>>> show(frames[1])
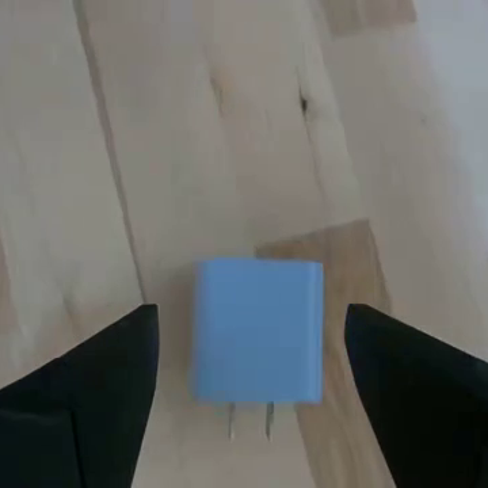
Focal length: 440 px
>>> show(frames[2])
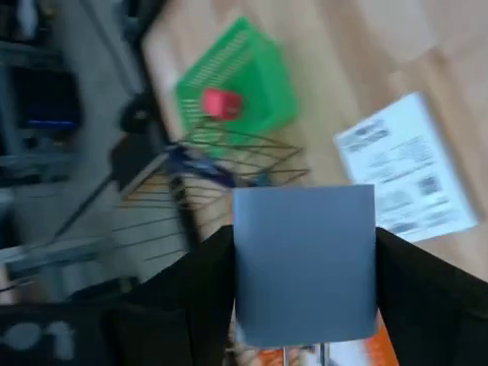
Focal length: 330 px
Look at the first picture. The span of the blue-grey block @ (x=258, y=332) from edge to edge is 1.6 inches.
